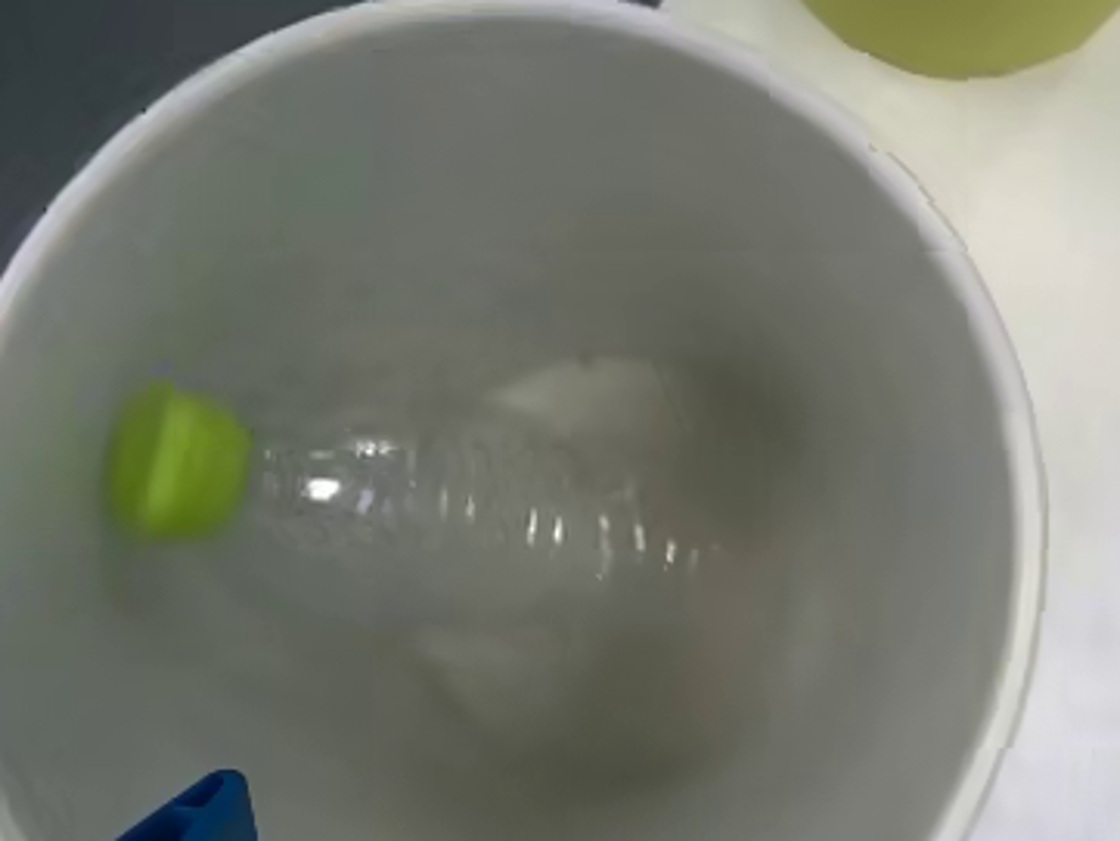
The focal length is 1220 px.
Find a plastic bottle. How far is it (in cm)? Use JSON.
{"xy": [442, 513], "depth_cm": 39.9}
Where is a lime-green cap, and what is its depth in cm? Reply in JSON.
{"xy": [178, 463], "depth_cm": 27.9}
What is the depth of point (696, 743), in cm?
40.2
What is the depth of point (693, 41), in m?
0.234
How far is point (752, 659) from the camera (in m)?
0.404
